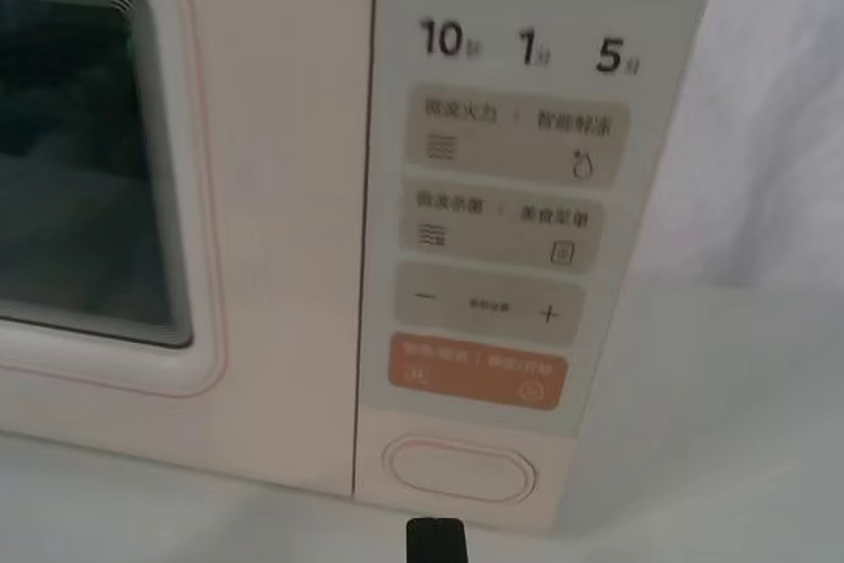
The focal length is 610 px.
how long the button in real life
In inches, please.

2.3 inches

